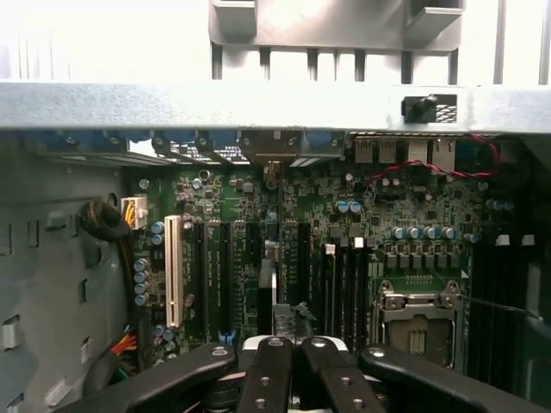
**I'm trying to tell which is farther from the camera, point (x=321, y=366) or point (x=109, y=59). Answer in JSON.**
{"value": "point (x=109, y=59)"}

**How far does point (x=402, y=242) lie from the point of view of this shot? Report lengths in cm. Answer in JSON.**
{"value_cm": 27.3}

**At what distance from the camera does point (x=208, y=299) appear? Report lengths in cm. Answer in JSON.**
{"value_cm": 27.3}

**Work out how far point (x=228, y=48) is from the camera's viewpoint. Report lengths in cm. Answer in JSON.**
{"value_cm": 27.8}

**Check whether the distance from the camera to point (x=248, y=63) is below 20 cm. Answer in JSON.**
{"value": false}

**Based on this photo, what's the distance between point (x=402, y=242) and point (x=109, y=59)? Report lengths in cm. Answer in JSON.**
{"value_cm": 28.1}

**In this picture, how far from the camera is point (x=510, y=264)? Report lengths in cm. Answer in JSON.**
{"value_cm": 27.5}

